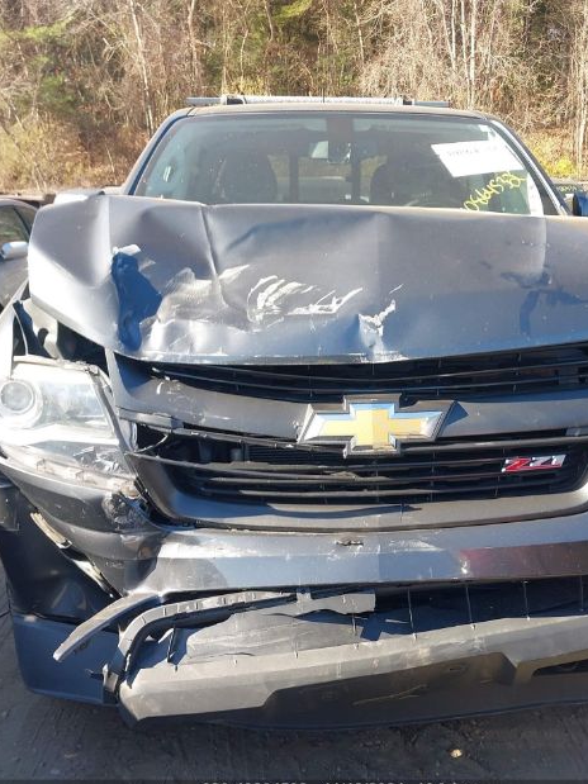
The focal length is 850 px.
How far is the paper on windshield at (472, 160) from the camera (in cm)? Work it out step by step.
Edges: (431, 145), (523, 167)
True size ≈ 41.4 cm
Apparent size = √((523 - 431)² + (167 - 145)²) = 95 px
Depth = focal length · true size / apparent size = 850 · 41.4 / 95 = 370.4 cm
